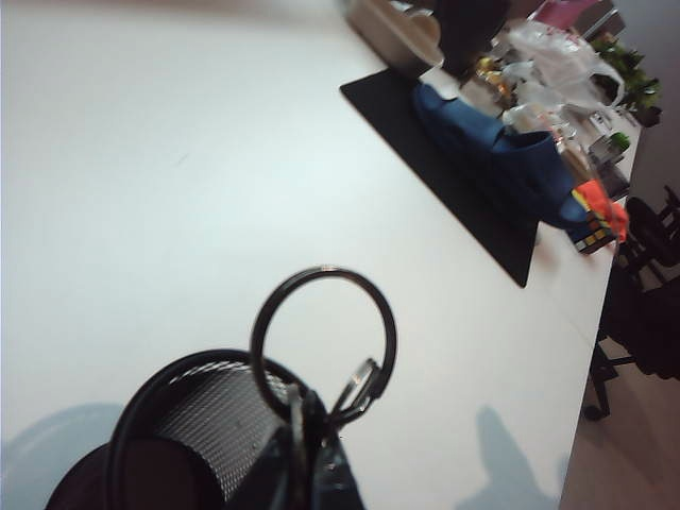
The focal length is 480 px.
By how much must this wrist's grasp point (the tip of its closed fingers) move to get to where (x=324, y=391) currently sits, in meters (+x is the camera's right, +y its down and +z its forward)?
(-0.008, 0.057, 0.242)

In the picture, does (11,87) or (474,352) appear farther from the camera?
(474,352)

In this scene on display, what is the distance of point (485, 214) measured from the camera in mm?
714

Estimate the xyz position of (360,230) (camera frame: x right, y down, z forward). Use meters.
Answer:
(0.012, -0.026, 0.481)

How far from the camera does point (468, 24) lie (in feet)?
3.174

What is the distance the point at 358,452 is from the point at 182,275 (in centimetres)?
16.7

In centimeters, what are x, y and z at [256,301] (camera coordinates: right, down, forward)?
(-6.6, 3.2, 34.4)

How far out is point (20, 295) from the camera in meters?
0.247

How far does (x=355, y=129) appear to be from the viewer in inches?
23.60

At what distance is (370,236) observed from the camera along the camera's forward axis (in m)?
0.487

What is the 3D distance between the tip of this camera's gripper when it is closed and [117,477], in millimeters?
82

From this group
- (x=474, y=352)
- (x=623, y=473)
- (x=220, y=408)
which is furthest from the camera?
(x=623, y=473)

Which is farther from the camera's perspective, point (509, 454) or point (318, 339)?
point (509, 454)

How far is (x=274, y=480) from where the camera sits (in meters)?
0.080

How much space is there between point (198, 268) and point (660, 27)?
293.2 cm

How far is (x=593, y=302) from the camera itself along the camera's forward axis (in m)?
0.802

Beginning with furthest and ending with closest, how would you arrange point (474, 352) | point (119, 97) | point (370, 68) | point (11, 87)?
point (370, 68) → point (474, 352) → point (119, 97) → point (11, 87)

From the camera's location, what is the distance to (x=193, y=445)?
9.65 inches

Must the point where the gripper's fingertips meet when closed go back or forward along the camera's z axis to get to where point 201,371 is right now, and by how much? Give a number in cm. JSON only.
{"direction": "forward", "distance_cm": 9.4}

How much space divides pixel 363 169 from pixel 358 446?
0.324m

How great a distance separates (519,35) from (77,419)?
4.962 feet

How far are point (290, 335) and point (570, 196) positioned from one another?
0.566 m

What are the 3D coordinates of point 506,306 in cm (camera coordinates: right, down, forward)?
(19.2, 6.1, 59.1)

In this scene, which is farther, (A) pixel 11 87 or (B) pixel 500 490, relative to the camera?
(B) pixel 500 490

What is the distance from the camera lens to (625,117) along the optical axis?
2.655m

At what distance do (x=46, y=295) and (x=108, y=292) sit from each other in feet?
0.103

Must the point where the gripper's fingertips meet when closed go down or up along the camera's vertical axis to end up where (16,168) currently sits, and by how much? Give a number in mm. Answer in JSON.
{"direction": "up", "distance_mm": 90}
